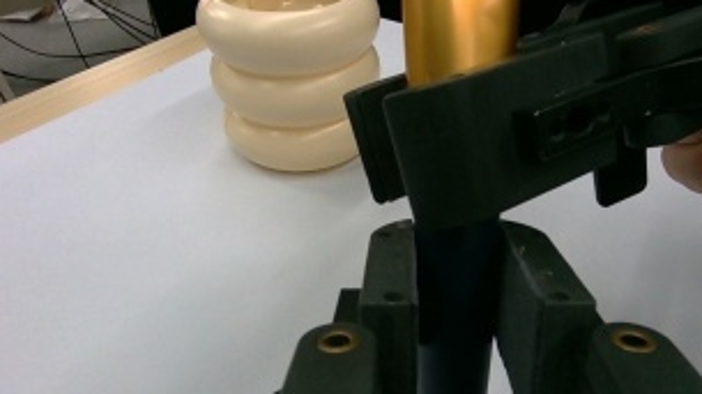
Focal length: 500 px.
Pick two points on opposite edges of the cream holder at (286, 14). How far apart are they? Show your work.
Real span ≈ 10.0 cm
Edges: (210, 67), (378, 67)
Span in pixels = 378 - 210 = 168 px
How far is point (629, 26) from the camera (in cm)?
12.1
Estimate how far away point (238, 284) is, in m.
0.262
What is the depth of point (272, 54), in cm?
26.1
